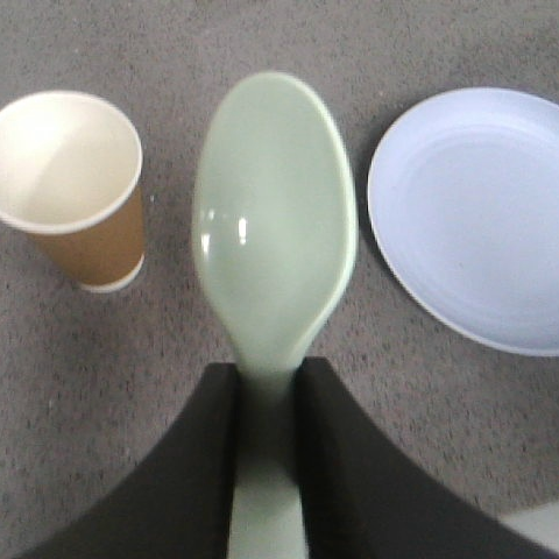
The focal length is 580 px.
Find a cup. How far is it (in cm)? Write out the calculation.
Position in the image: (58, 157)
Edge pixels: (56, 91), (61, 269)
Apparent span = sqrt((61 - 56)^2 + (269 - 91)^2) = 178 px
Real span ≈ 10.7 cm
Distance = focal length * real span / apparent span = 580 * 10.7 / 178 = 34.9 cm
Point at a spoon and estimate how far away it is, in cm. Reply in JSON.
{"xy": [273, 212], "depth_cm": 12.2}
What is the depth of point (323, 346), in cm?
40.9
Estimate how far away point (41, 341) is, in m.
0.398
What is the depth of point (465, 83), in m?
0.522
